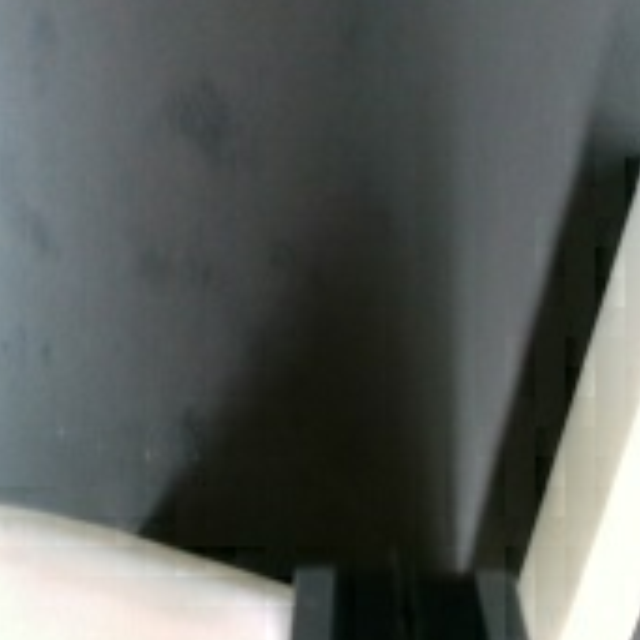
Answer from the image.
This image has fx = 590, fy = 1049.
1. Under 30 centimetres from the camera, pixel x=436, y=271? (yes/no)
yes
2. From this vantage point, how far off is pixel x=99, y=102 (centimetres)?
~16.8 centimetres
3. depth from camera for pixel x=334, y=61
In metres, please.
~0.161 metres
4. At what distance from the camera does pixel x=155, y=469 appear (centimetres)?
~20.3 centimetres
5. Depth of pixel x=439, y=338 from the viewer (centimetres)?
~18.4 centimetres
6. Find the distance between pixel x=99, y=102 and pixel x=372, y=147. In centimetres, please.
~7.6 centimetres
